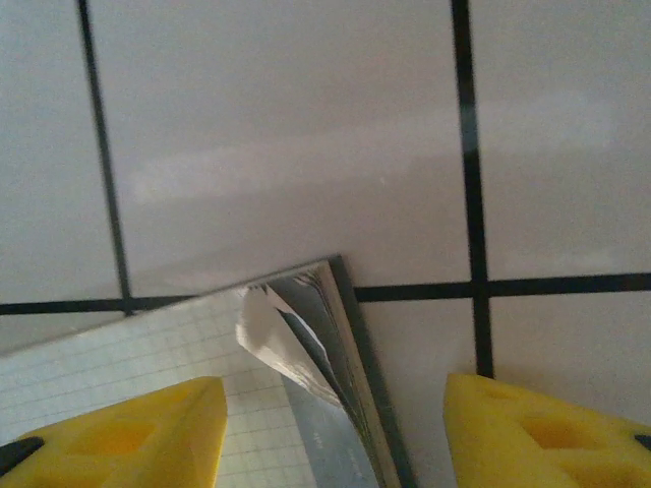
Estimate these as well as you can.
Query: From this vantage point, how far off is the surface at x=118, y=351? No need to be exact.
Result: Close to 0.11 metres.
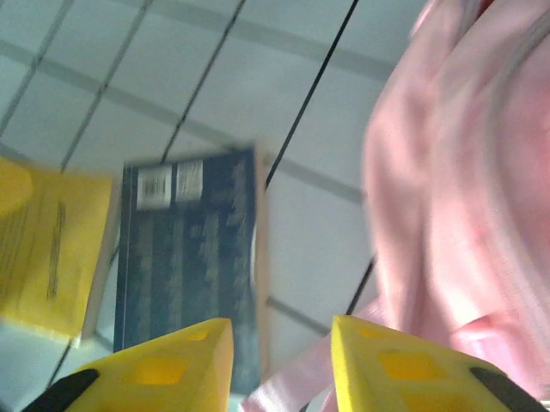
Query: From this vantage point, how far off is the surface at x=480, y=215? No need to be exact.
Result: Close to 0.16 metres.
